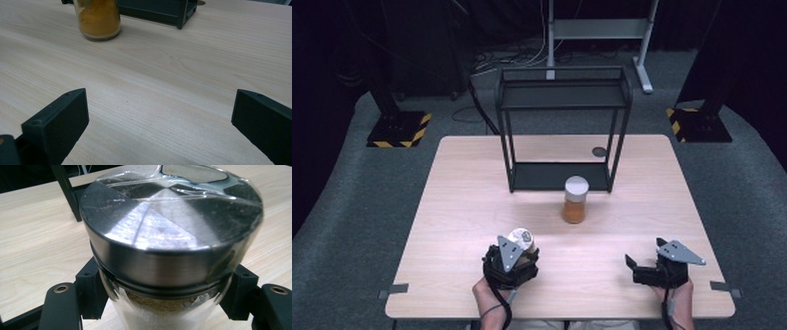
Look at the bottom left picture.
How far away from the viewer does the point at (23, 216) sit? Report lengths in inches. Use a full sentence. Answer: The point at (23, 216) has a depth from the camera of 12 in.
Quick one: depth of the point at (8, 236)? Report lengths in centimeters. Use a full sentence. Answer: The depth of the point at (8, 236) is 27 cm.
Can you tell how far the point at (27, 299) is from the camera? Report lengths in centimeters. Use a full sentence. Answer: The camera sees the point at (27, 299) at a depth of 18 cm.
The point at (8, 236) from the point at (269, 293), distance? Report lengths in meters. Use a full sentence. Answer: Taking depth into account, the point at (8, 236) and the point at (269, 293) are 0.37 m apart.
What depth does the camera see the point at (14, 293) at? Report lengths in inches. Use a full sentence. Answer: Relative to the camera, the point at (14, 293) sits at a depth of 7 in.
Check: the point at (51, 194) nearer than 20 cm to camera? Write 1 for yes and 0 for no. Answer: 0
